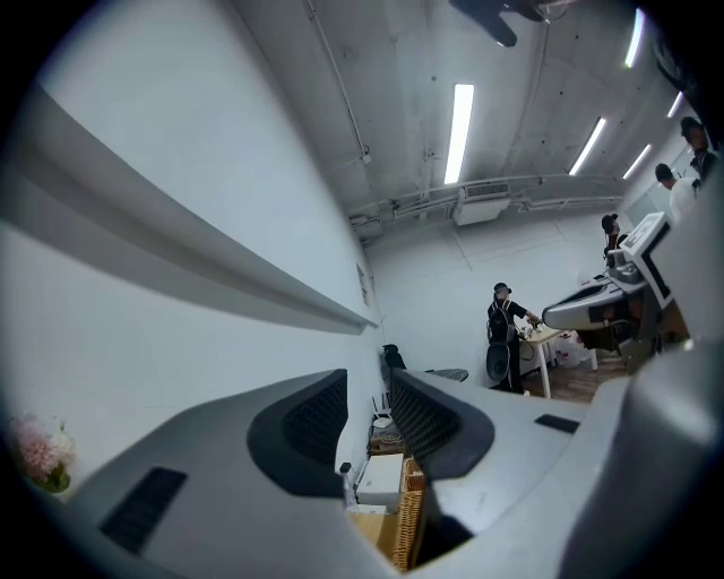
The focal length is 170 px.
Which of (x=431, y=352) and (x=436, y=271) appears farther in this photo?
(x=436, y=271)

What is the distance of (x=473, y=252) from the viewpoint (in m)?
2.771

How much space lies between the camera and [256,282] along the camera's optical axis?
2.129 ft

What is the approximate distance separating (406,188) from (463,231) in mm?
1420

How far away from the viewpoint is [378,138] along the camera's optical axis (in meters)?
1.636

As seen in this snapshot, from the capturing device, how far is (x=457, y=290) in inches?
104.78

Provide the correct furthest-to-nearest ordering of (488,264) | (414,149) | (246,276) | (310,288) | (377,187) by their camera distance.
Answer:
1. (488,264)
2. (377,187)
3. (414,149)
4. (310,288)
5. (246,276)

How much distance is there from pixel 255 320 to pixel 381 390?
6.618ft

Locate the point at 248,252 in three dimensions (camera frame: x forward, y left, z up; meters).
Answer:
(0.465, 0.365, 0.110)

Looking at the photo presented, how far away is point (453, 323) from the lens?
8.279ft

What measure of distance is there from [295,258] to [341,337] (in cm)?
93.1

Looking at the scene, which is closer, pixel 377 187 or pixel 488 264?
pixel 377 187

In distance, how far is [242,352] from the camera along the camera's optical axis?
1.636 feet

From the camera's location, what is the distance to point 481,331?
236.9 centimetres

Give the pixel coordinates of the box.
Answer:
(407, 512)

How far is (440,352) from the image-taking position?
96.25 inches

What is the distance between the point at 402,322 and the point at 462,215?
2116 millimetres

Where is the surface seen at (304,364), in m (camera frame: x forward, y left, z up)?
(0.840, 0.325, -0.415)
